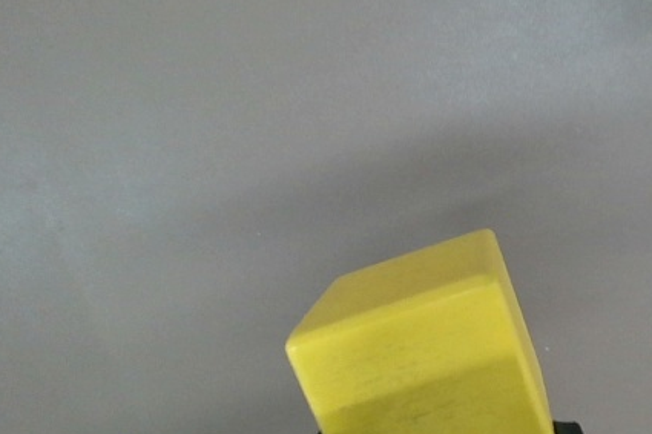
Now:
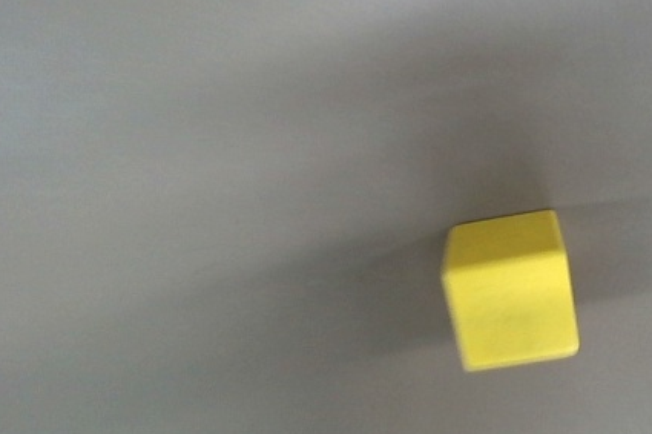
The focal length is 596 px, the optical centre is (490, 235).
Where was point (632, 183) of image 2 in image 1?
out of view
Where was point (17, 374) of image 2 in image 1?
[307, 425]
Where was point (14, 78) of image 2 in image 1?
[357, 212]
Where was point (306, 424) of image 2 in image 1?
out of view
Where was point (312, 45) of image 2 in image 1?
[559, 189]
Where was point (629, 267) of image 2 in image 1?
out of view
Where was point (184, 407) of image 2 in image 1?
out of view
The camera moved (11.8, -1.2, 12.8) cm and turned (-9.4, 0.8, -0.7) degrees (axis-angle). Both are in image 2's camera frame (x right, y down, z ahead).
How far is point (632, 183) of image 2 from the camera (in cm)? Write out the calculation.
Match in image 1: out of view, so can't triangulate
Depth: about 28.0 cm
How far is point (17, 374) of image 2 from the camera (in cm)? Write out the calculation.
Match in image 1: (307, 425)
Lens distortion: small
With the camera's turn undone = (307, 425) rotated by (9.4, -0.8, 0.7) degrees = (303, 320)
Parallax in x = 303 - 17 = 286 px
Pixels from centre = 303 - 490 = -187 px
Depth = (focal length * move right - pixels from centre * move ahead) / parallax = (596 * 11.8 - (-187) * 12.8) / 286 = (7032.8 - (-2393.6)) / 286 = 9426.4 / 286 = 33.0 cm
